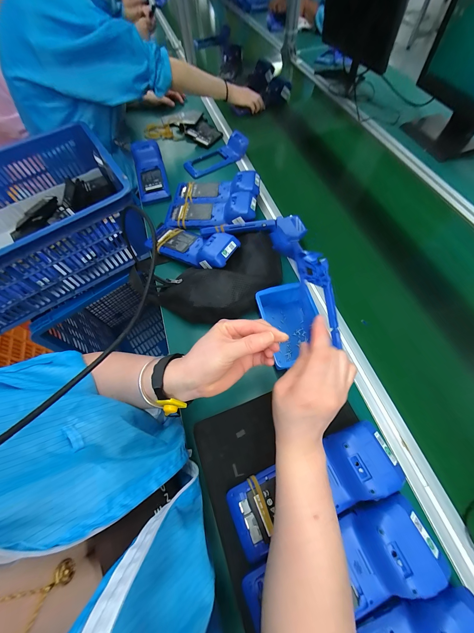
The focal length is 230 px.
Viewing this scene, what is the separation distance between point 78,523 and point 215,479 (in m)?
0.202

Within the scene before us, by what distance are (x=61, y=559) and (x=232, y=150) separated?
86.4 cm

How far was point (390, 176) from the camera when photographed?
0.968m

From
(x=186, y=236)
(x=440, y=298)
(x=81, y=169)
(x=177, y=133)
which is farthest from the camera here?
(x=440, y=298)

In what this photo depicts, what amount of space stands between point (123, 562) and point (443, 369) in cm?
132.7

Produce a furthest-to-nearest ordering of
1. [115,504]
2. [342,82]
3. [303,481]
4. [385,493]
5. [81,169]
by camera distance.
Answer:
[342,82] > [81,169] > [385,493] > [303,481] > [115,504]

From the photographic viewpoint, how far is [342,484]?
12.09 inches

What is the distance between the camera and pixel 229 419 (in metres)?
0.376

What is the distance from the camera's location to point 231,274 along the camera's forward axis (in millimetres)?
441

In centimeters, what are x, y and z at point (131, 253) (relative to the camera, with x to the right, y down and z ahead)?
(-27.4, -16.4, 60.4)

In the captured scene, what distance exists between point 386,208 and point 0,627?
143.5cm

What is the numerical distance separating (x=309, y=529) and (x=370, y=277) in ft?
4.460

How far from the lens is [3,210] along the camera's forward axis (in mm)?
647

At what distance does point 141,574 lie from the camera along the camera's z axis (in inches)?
7.37

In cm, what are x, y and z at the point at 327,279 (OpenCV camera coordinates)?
(12.2, -5.0, 31.4)

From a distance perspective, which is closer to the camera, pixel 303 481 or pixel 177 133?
pixel 303 481

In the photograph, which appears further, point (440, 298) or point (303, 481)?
point (440, 298)

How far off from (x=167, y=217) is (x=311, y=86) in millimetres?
1061

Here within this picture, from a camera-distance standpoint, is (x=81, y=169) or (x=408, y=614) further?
(x=81, y=169)

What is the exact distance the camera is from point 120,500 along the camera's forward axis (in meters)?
0.203

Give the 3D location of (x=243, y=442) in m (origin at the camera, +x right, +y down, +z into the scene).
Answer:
(0.010, 0.195, 0.358)

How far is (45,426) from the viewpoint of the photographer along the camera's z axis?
0.216m

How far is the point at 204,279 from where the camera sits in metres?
0.439
